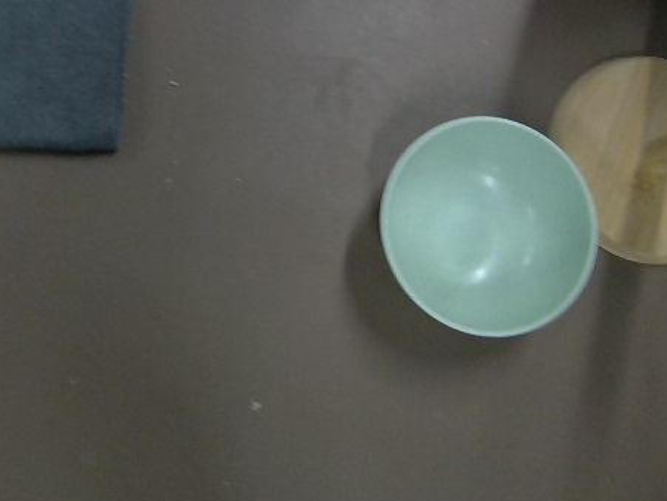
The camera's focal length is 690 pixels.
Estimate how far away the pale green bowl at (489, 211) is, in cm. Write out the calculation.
Physical span ≈ 13.3 cm
Edges: (488, 118), (488, 335)
Apparent span = 335 - 118 = 217 px
Distance = focal length × physical span / apparent span = 690 × 13.3 / 217 = 42.3 cm
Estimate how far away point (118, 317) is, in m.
0.44
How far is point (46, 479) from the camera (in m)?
0.41
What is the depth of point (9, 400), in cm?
41.9
